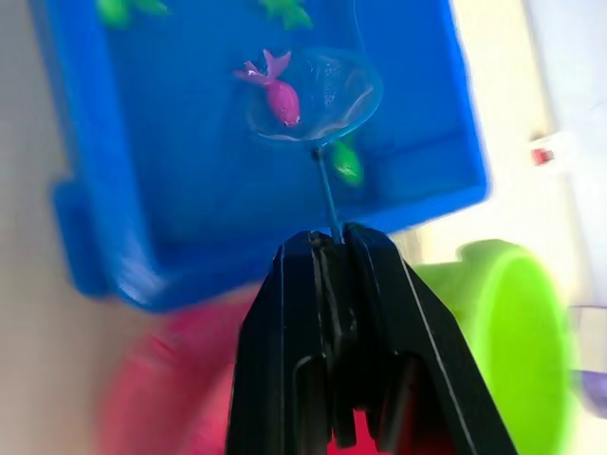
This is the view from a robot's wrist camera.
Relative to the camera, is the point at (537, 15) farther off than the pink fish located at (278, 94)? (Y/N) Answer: Y
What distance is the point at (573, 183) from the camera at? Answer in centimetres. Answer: 56.3 centimetres
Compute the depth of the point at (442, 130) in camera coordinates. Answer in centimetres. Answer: 22.8 centimetres
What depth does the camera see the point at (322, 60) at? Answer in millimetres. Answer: 191 millimetres
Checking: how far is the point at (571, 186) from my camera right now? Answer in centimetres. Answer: 56.5 centimetres
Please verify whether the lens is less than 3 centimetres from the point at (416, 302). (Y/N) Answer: N
